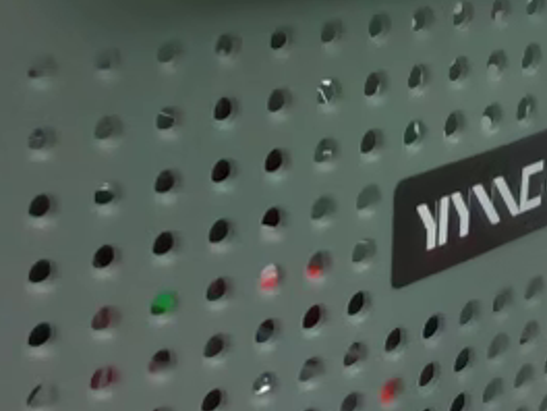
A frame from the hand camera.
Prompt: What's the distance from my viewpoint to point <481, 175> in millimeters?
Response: 236 mm

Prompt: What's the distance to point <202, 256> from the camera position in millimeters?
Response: 200 mm

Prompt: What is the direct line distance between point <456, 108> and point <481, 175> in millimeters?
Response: 17 mm

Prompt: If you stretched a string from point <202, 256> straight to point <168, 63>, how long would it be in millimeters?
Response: 33 mm

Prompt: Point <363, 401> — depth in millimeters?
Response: 236 mm

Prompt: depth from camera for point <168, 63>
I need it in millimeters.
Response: 183 mm

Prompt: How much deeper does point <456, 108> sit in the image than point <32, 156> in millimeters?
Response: 50 mm

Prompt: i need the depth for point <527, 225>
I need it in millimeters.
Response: 252 mm

